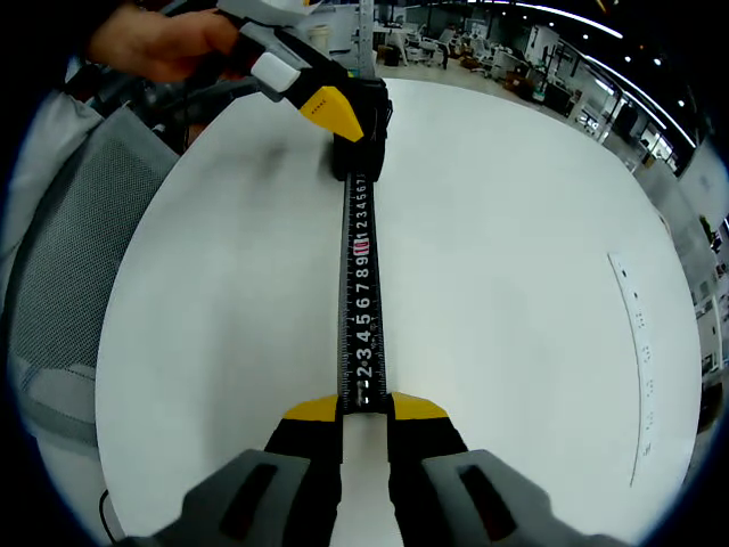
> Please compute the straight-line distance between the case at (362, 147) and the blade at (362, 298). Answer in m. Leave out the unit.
0.12
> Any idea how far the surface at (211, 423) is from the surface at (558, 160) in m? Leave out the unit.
0.54
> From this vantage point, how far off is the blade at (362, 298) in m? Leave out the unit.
0.14
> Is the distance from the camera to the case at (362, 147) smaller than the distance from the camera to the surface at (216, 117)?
yep
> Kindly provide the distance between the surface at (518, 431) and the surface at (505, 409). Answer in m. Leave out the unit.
0.02
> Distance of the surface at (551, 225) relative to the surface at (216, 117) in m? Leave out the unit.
0.55
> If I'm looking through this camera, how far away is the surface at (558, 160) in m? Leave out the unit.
0.27
